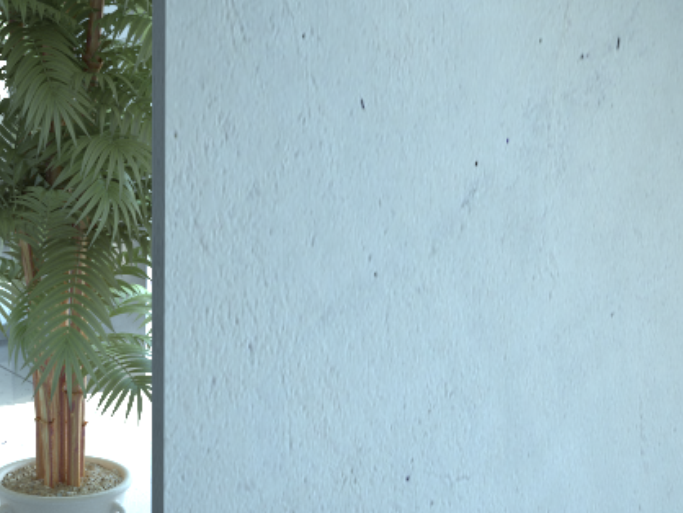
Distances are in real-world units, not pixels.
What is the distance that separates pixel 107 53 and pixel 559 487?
0.98 metres

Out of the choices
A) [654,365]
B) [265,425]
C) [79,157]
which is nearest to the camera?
[79,157]

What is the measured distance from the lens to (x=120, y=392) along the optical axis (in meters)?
1.72

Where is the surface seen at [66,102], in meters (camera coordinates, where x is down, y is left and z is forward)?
(-0.18, 0.31, 1.62)

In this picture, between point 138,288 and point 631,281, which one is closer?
point 138,288

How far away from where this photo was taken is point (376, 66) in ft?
6.10

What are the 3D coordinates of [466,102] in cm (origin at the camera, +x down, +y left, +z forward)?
(-21, -17, 196)

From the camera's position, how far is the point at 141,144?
1690 mm

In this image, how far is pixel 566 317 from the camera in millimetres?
2132

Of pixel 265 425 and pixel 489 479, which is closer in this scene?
pixel 265 425

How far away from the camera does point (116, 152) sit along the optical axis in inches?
65.8

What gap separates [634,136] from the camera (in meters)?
2.16

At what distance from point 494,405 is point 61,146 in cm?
77

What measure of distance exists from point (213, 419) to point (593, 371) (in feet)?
2.17

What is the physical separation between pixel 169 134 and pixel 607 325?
0.81 meters

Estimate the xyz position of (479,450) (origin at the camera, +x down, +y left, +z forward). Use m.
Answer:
(0.27, -0.19, 2.07)

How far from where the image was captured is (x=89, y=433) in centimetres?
171

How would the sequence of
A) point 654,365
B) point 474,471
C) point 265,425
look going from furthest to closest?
point 654,365 → point 474,471 → point 265,425

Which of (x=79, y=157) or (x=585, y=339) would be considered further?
(x=585, y=339)

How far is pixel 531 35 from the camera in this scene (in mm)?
2008

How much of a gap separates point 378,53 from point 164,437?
56cm

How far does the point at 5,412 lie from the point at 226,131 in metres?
0.42

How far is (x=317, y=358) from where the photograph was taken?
187cm
